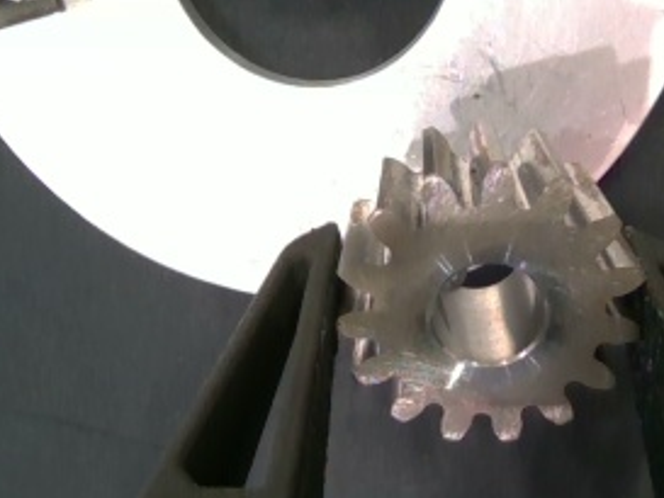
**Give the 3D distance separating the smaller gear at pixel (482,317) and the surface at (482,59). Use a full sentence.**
A string stretched from the smaller gear at pixel (482,317) to the surface at (482,59) would measure 0.051 m.

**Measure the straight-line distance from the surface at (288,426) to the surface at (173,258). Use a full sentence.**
The distance of the surface at (288,426) from the surface at (173,258) is about 0.086 m.

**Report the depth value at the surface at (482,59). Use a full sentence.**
The surface at (482,59) sits 0.143 m from the camera.

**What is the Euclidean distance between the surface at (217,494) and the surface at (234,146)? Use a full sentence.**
The real-world distance between the surface at (217,494) and the surface at (234,146) is approximately 0.090 m.

